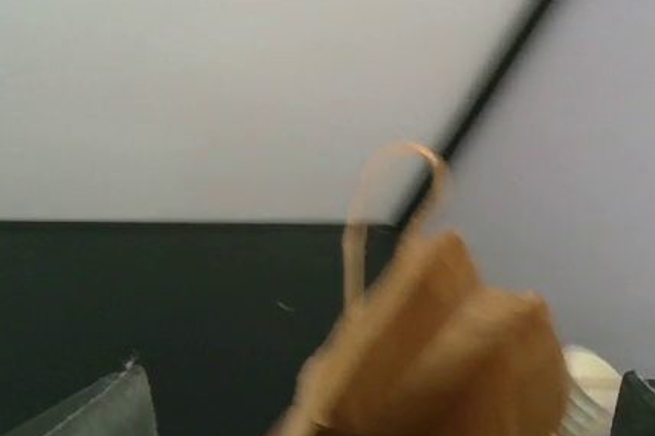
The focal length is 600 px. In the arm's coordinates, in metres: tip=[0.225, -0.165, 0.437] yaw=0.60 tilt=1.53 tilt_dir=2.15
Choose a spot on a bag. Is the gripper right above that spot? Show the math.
Bag: at (438, 369)
Going straight down, the gripper lands: below the image
Error right in the image ≈ 0.157 m
Error up in the image ≈ 0.281 m
Image right, in the arm's axes = (cos(yaw), sin(yaw)) = (cos(0.60), sin(0.60)) = (0.825, 0.565)
Image up, in the arm's axes = (-sin(yaw), cos(yaw)) = (-0.565, 0.825)
Move = error right × image right + error up × image up = 0.157 × (0.825, 0.565) + 0.281 × (-0.565, 0.825) = (-0.029, 0.321) m
New position = tip + move = (0.225, -0.165) + (-0.029, 0.321) = (0.196, 0.156) m
Distance to move = √((-0.029)² + 0.321²) = 0.322 m
Lined up (within 0.02 m)? 0.322 ≥ 0.02, so no
